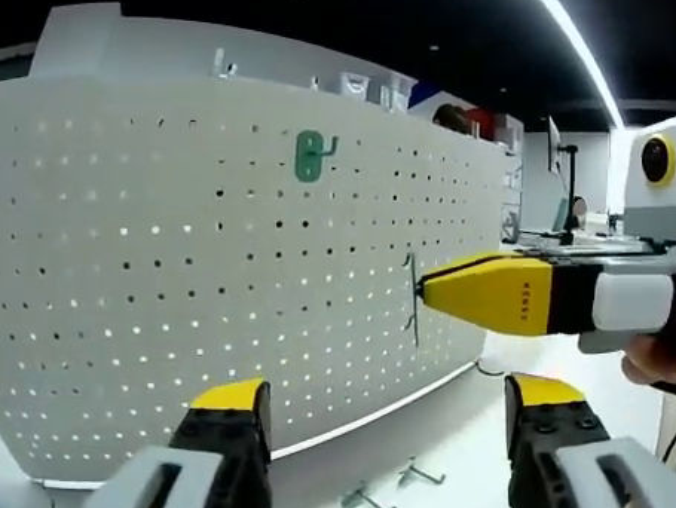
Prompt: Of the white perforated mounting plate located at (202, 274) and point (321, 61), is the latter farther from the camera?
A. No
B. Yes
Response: B

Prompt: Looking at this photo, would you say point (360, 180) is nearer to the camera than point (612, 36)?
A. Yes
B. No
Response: A

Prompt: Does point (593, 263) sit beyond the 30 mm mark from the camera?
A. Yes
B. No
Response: A

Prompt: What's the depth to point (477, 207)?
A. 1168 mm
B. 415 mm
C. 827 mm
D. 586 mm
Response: B

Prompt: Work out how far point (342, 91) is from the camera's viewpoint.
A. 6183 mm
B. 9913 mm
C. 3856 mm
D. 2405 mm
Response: D

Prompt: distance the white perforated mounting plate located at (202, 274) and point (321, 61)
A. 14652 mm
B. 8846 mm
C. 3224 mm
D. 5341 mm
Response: C

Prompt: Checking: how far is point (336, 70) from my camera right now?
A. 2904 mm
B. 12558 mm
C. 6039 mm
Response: A

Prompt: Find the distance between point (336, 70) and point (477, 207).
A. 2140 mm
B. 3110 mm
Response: B

